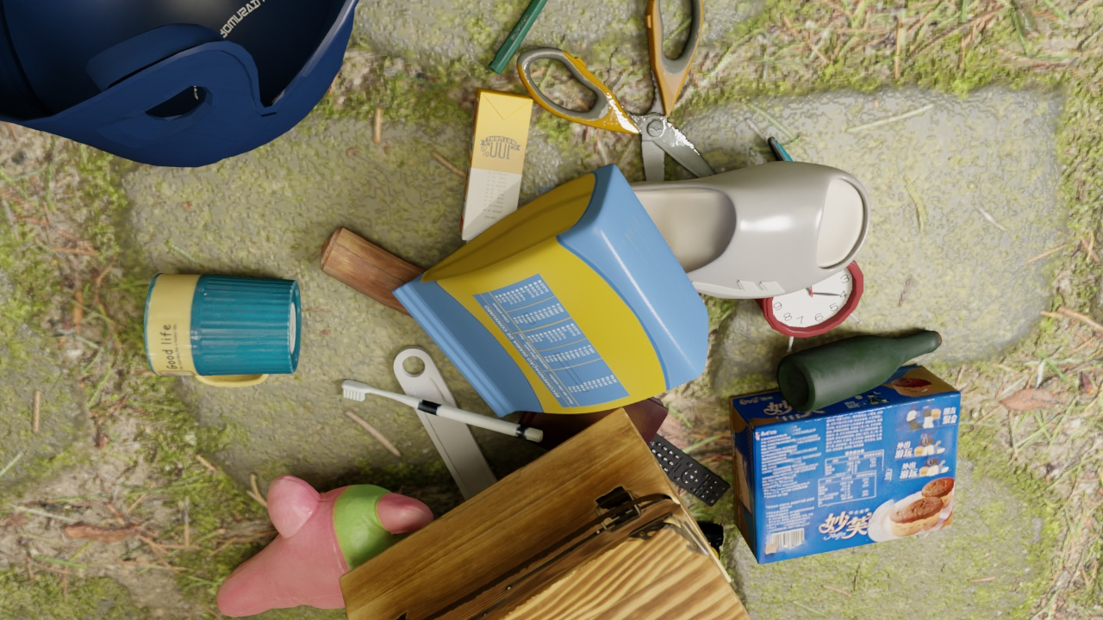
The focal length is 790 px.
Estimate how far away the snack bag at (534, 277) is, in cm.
61.9
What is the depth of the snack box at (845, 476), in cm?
78.0
